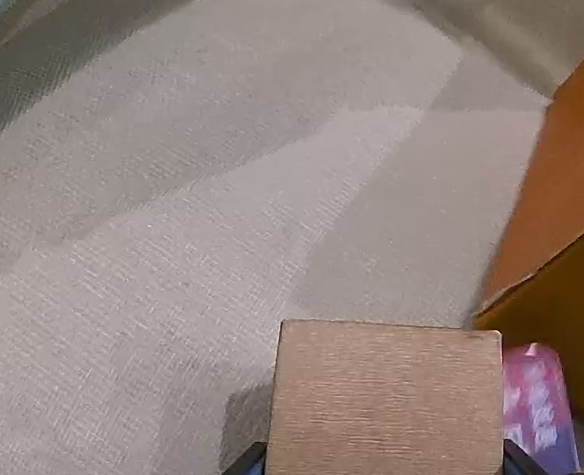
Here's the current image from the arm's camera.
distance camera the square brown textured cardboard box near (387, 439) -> 12.2 cm
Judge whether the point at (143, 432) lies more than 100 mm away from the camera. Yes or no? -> yes
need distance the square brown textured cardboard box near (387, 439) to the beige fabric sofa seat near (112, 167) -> 13.4 cm
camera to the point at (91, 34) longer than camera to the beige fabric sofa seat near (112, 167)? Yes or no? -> yes
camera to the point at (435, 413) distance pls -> 12.3 cm
